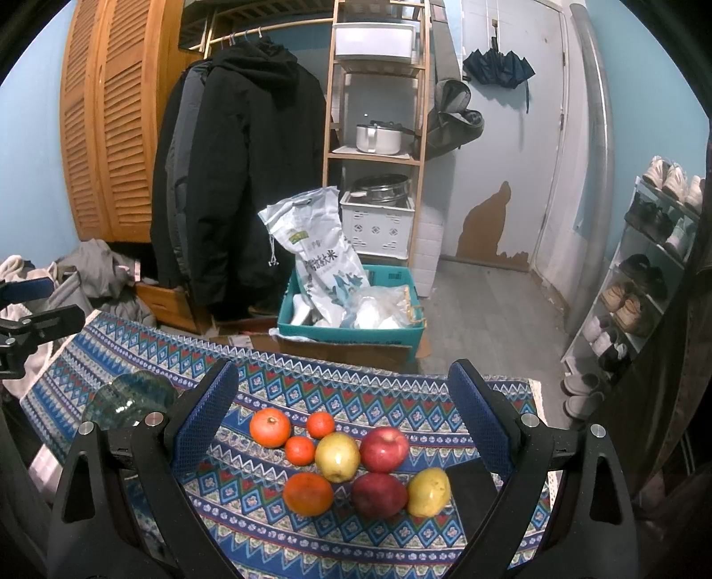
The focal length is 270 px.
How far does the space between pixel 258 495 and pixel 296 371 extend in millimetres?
241

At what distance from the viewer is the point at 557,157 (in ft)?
3.90

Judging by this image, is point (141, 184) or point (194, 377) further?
point (141, 184)

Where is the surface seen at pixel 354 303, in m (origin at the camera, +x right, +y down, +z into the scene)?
(0.026, 0.038, 0.691)

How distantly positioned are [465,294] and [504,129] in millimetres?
1014

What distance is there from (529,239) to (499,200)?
0.38 m

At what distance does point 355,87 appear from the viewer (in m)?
0.86

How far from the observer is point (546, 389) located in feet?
2.80

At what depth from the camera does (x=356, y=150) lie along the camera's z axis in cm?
82.5

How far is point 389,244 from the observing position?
84.6 cm

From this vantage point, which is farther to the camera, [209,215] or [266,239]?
[266,239]

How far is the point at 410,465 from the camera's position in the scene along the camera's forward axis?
36.2 cm

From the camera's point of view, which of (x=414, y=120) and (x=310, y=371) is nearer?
(x=310, y=371)

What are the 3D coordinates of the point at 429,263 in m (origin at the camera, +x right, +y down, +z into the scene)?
(0.397, -0.118, 1.245)

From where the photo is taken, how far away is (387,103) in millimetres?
884

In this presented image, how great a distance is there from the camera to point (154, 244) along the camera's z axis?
727 mm

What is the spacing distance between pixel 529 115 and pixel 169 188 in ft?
5.96

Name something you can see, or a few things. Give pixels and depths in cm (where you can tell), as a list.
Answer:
- yellow pear (429, 491): 27.3 cm
- large orange fruit (270, 427): 35.6 cm
- yellow apple (337, 456): 31.8 cm
- shoe rack (645, 275)
